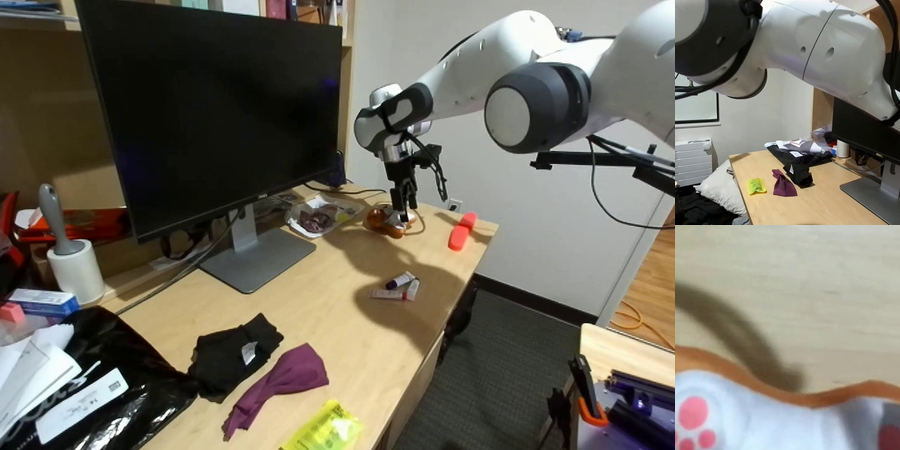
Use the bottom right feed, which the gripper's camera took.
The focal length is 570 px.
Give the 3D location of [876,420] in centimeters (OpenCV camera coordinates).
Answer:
(2.7, 2.7, 18.9)

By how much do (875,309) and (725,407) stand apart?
0.283 ft

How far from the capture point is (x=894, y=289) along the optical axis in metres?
0.233

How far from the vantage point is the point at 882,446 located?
187 millimetres

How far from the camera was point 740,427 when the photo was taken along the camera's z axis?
169 mm

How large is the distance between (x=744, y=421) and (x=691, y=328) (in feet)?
0.204

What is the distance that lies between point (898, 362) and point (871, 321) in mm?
19

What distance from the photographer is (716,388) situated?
17.4 cm

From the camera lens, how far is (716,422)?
0.168 meters

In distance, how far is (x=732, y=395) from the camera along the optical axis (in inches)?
6.89

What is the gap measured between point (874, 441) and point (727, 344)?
0.069 m

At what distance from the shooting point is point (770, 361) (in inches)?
8.90

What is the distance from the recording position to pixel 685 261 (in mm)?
219

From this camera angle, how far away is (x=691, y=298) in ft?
0.721

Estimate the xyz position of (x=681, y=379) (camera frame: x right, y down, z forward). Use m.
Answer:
(-0.033, 0.013, 0.174)

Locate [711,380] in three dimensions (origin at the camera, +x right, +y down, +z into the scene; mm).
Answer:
(-23, 13, 175)

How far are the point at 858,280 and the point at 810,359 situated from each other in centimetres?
3.6
